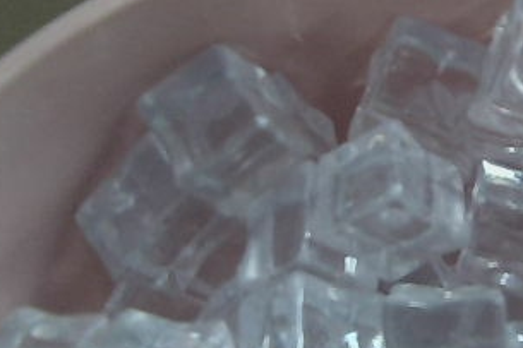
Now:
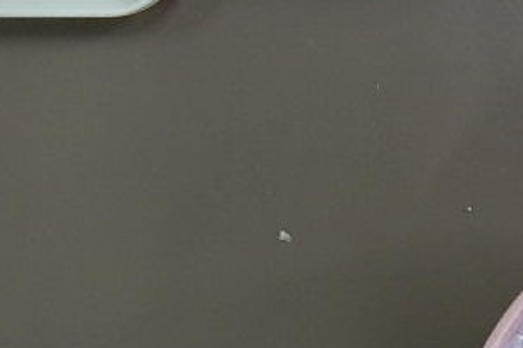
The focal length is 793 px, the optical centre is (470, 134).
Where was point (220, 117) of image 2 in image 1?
out of view
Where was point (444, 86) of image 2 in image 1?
out of view
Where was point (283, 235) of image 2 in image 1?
out of view
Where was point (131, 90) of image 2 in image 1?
out of view
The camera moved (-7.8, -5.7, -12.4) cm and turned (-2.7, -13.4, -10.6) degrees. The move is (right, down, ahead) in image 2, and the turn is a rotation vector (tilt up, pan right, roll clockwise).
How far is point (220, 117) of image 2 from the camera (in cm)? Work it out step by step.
In image 1: out of view, so can't triangulate
Depth ~ 36.0 cm
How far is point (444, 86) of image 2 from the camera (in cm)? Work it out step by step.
In image 1: out of view, so can't triangulate
Depth ~ 35.6 cm
